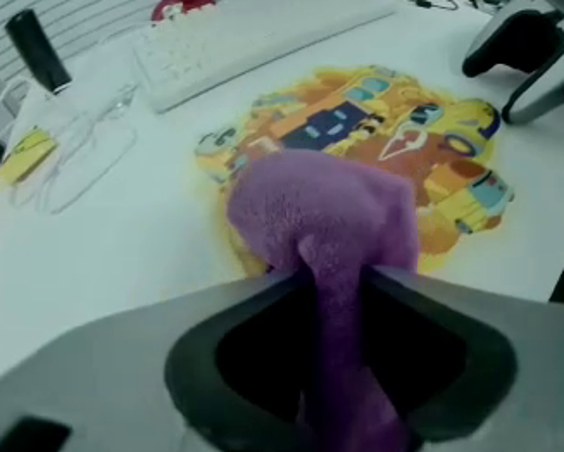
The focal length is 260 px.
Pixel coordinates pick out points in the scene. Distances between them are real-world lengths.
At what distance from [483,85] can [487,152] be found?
100 millimetres

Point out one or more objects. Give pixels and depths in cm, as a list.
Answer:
- purple cloth (318,211): 11.0 cm
- white tabletop (112,223): 18.1 cm
- white keyboard (237,42): 22.0 cm

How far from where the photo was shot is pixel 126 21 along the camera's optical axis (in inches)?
14.03

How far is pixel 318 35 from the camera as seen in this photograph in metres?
0.243

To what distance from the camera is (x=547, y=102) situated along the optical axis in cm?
12.2

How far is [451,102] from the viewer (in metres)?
0.177

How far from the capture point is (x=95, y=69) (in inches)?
11.79

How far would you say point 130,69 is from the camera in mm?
278

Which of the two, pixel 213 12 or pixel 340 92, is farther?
pixel 213 12

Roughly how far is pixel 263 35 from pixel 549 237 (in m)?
0.306

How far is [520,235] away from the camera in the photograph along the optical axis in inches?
4.91

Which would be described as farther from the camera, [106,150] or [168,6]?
[168,6]

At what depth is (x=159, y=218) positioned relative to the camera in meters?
0.176

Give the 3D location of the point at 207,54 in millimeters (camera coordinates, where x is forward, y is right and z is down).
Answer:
(215, -79, -159)

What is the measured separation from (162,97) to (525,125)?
32.8 centimetres

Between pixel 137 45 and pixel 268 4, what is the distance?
0.166 meters

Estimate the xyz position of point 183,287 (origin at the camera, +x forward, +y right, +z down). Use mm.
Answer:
(154, -55, 36)

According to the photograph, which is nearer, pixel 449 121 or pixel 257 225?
pixel 257 225
